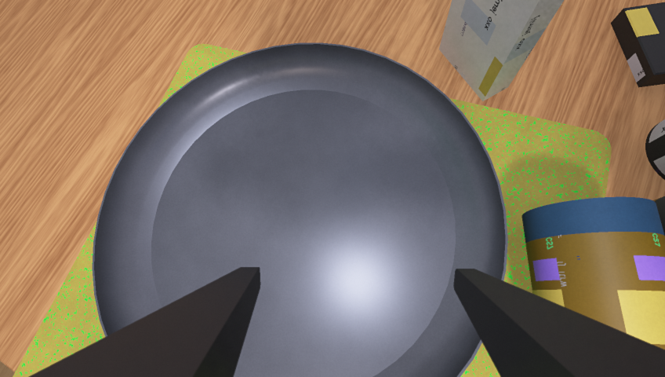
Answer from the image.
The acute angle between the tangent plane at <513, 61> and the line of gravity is 0 deg.
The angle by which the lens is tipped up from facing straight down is 19 deg.
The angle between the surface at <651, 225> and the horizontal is 25 deg.
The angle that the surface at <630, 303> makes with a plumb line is 78 deg.
